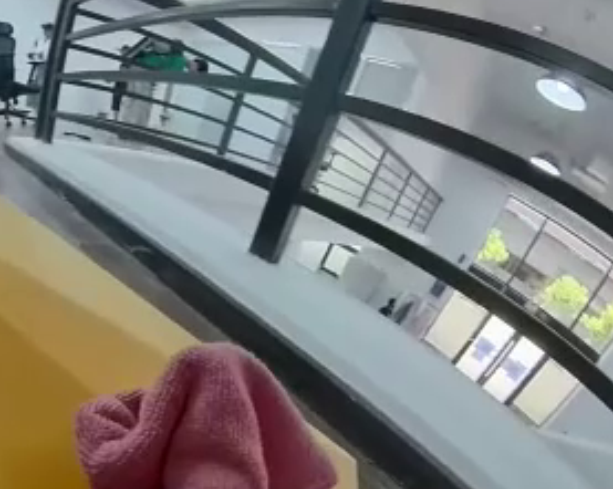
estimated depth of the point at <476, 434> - 41.3 cm
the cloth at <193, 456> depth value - 7.4 cm
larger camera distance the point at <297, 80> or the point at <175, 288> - the point at <297, 80>
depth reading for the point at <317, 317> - 54.1 cm
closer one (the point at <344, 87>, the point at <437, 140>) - the point at <437, 140>
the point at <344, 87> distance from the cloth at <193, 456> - 63.9 cm
